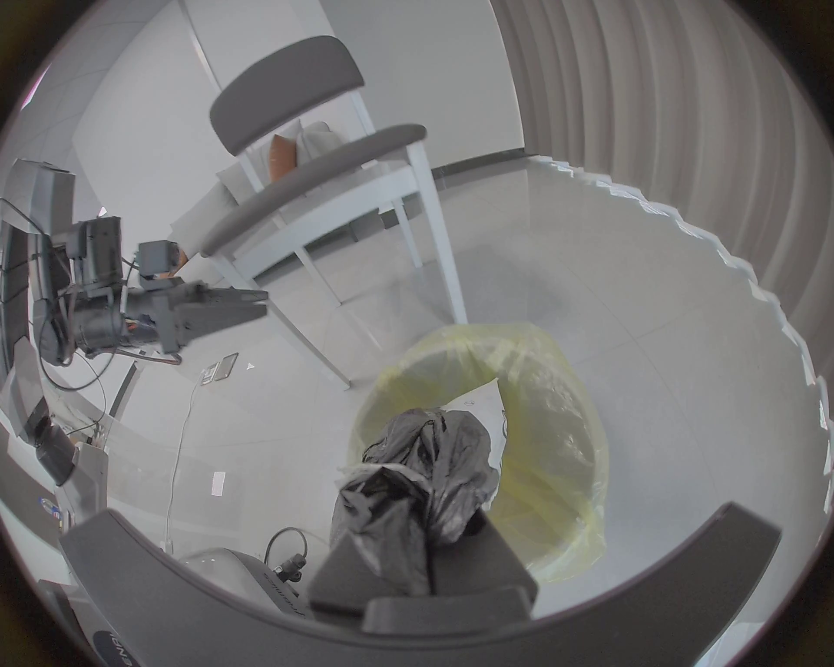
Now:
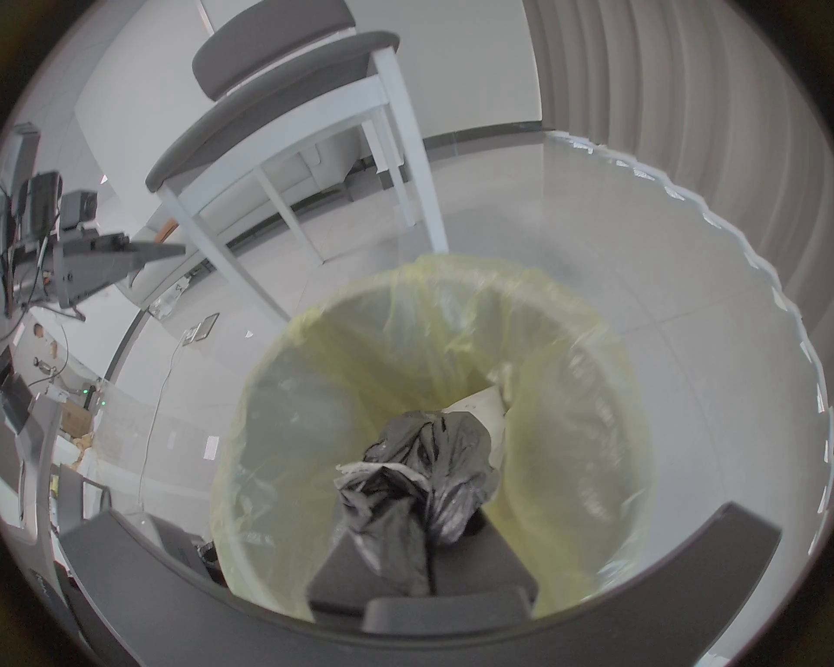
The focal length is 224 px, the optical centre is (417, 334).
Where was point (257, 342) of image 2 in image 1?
[286, 376]
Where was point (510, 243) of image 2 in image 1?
[505, 279]
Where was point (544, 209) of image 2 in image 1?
[531, 246]
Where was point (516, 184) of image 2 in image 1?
[505, 223]
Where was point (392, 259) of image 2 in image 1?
[406, 298]
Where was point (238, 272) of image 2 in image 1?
[281, 315]
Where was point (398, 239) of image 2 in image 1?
[408, 280]
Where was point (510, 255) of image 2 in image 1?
[506, 289]
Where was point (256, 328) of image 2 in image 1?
[283, 363]
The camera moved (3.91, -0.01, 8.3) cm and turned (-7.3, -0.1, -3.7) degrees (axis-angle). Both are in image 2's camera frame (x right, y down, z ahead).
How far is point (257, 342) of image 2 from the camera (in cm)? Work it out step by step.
Match in image 1: (286, 376)
Lens distortion: too large to triangulate
Depth by eye ~ 51.9 cm
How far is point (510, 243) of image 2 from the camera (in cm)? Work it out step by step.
Match in image 1: (505, 279)
Lens distortion: too large to triangulate
Depth by eye ~ 43.2 cm
